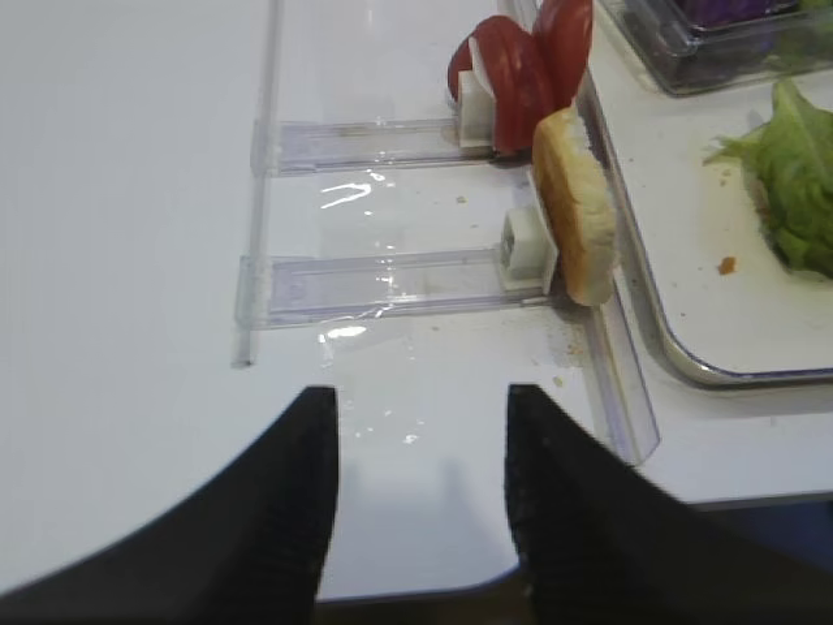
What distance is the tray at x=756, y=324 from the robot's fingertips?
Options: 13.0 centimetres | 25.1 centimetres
25.1 centimetres

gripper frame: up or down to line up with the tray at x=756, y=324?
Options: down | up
down

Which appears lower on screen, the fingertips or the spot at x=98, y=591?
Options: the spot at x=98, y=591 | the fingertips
the spot at x=98, y=591

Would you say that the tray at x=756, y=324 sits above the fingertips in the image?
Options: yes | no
yes

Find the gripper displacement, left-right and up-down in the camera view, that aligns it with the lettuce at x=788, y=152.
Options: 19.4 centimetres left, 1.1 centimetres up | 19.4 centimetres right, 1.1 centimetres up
19.4 centimetres right, 1.1 centimetres up

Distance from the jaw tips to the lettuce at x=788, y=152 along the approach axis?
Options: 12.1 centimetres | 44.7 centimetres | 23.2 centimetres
23.2 centimetres

